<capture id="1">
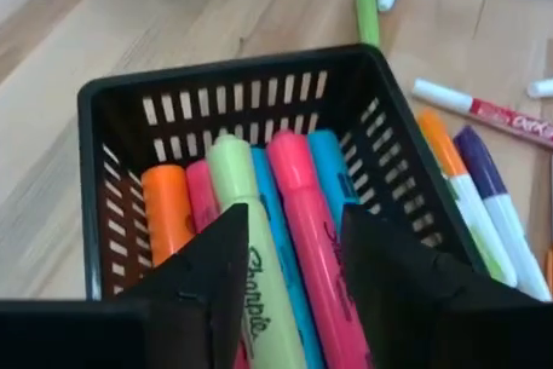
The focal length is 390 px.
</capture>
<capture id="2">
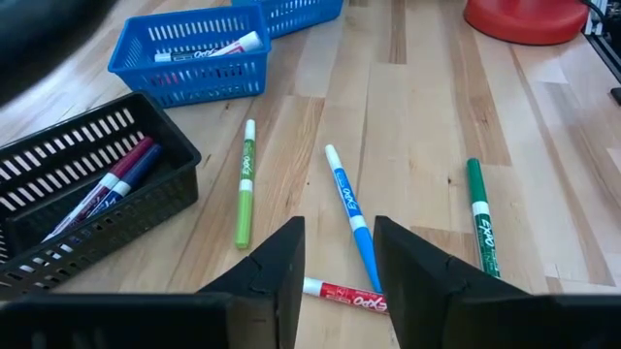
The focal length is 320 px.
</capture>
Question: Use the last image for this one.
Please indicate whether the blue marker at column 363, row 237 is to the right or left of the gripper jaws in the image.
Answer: right

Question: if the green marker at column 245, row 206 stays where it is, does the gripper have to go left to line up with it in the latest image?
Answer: yep

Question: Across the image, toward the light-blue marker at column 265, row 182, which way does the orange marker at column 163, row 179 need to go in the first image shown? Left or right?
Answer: right

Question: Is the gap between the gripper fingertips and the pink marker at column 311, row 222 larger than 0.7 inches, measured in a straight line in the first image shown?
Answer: yep

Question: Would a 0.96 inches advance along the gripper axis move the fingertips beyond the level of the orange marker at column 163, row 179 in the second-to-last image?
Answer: nope

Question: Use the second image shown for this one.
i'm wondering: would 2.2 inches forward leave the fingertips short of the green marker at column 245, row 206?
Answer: yep

